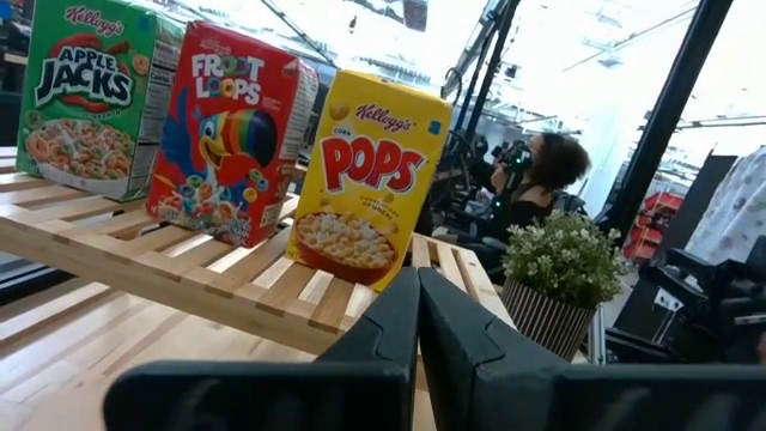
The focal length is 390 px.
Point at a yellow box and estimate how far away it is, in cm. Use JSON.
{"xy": [372, 180], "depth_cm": 22.8}
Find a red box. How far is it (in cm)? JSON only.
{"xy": [233, 133], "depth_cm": 22.3}
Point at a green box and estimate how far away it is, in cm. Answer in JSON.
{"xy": [84, 101], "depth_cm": 22.9}
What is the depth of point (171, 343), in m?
0.394
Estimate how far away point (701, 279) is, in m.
0.737
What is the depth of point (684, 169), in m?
4.050
